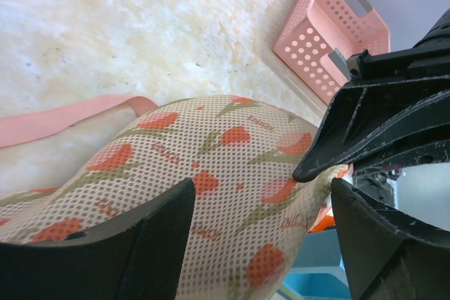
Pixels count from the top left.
From the fingertips, the distance to the pink strap @ [57, 118] comes to 18 cm.
Compared with the jaws, the laundry bag @ [231, 169] is off to the left.
Only counting the approach direction, the laundry bag @ [231, 169] is forward of the fingertip plane by 3 cm.
